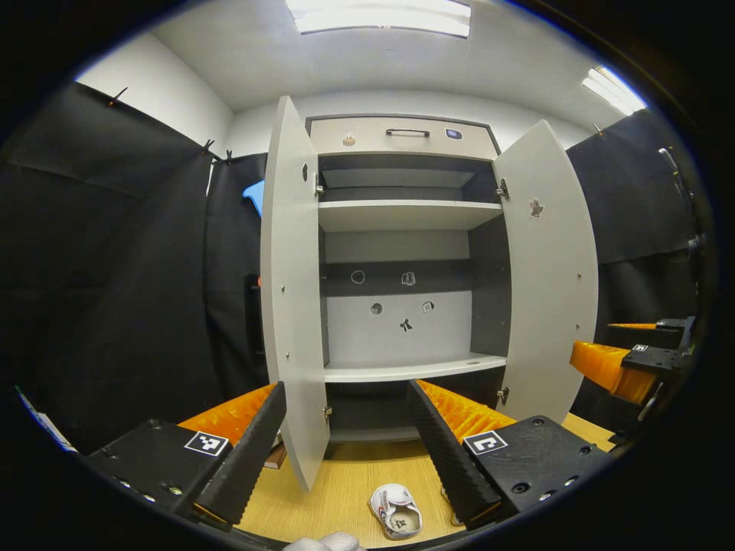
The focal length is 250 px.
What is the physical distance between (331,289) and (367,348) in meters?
0.240

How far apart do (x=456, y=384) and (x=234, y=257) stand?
3.421ft

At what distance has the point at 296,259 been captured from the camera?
360 mm

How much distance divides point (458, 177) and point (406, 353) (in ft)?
2.239

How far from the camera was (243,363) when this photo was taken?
91.0 cm

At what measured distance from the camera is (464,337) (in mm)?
767

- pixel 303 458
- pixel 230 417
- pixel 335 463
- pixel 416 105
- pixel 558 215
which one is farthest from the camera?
pixel 416 105

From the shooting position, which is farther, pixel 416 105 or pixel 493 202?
pixel 416 105

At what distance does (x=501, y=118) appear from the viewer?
1.730m

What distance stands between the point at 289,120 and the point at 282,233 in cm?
23.8

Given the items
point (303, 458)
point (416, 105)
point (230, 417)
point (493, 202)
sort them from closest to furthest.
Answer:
point (230, 417) < point (303, 458) < point (493, 202) < point (416, 105)

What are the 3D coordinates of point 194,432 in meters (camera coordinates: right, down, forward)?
(-0.068, 0.072, 0.060)

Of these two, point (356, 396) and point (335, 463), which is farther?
point (356, 396)

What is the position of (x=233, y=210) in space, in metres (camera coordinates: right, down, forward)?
(-0.628, -0.355, 0.993)

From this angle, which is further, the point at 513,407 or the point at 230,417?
the point at 513,407

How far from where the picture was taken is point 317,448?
1.122 ft

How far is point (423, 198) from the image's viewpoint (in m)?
0.816

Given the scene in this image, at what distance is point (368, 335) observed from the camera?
0.747 metres

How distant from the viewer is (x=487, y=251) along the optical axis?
2.151 feet

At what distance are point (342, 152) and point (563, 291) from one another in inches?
24.93

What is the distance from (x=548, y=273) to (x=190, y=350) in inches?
44.91

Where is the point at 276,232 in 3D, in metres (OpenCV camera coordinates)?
(-0.110, -0.060, 0.277)

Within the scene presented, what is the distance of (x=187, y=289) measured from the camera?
766 millimetres
